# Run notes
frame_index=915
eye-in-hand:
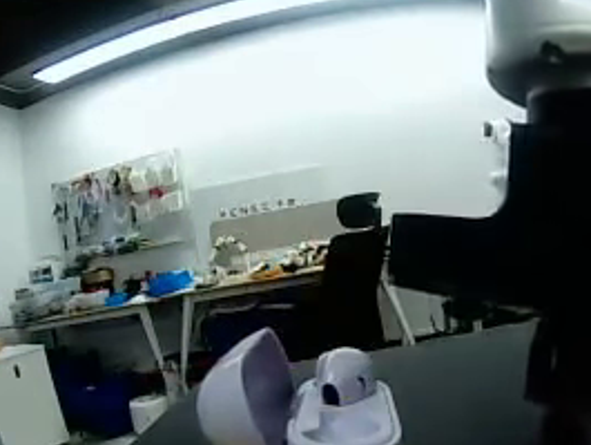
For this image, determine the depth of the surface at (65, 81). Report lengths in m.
3.42

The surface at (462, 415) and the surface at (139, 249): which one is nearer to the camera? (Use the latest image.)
surface at (462, 415)

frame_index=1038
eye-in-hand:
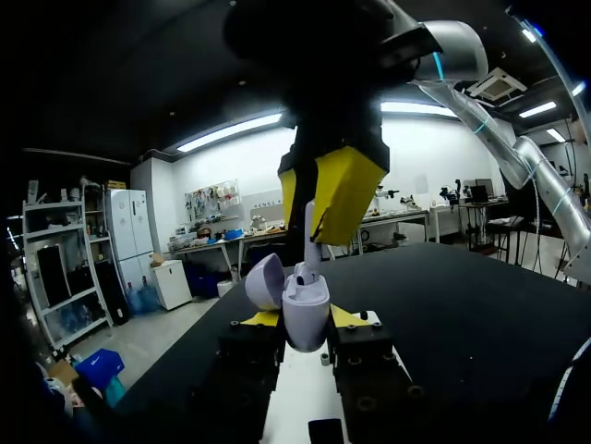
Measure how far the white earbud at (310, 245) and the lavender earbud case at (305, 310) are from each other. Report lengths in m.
0.03

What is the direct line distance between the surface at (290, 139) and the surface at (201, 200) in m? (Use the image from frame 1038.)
1.91

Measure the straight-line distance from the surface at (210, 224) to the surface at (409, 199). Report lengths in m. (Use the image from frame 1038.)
3.19

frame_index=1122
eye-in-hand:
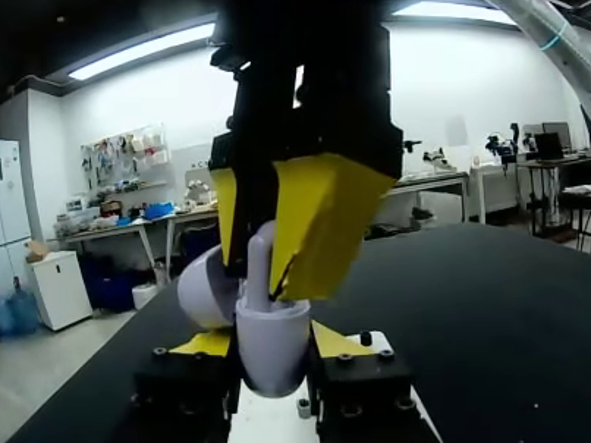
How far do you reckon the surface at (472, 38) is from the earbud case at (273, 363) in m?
4.09

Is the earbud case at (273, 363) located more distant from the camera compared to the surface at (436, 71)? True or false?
False.

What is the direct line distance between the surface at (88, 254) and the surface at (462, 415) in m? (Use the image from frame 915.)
3.47

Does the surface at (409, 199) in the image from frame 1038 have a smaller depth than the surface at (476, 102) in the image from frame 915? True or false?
True.

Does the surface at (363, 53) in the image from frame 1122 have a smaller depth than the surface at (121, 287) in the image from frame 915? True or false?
True.

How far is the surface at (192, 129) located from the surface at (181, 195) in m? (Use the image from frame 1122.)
0.70

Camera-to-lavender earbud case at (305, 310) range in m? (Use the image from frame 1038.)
0.08

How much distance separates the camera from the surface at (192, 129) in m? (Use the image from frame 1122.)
2.97

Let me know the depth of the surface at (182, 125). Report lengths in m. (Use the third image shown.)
2.96

